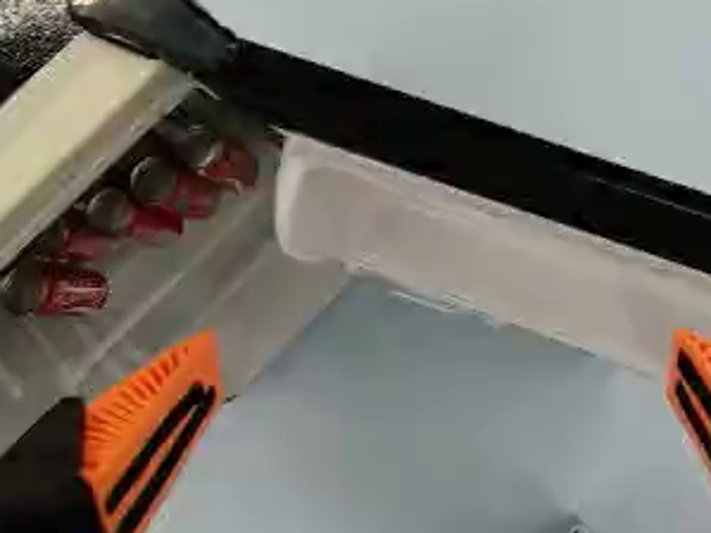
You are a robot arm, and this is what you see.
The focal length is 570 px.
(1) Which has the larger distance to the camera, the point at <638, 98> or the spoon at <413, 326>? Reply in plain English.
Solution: I can't spot any spoon.
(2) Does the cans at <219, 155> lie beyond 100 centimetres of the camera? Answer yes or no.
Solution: No.
